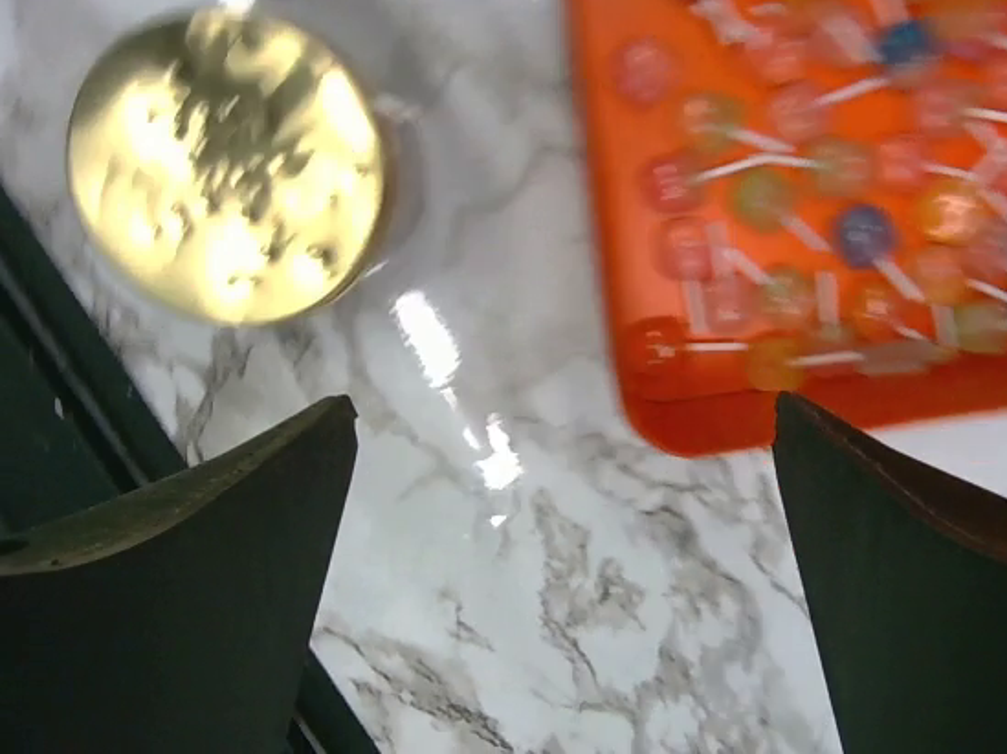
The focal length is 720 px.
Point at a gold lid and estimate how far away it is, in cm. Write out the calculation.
Pixel: (230, 175)
Endpoints: (168, 18), (287, 316)
Span in the image = sqrt((287 - 168)^2 + (316 - 18)^2) = 321 px
Actual span ≈ 8.2 cm
Distance from the camera = focal length * actual span / span in the image = 720 * 8.2 / 321 = 18.4 cm
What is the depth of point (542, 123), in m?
0.255
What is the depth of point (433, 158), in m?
0.255
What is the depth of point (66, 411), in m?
0.271
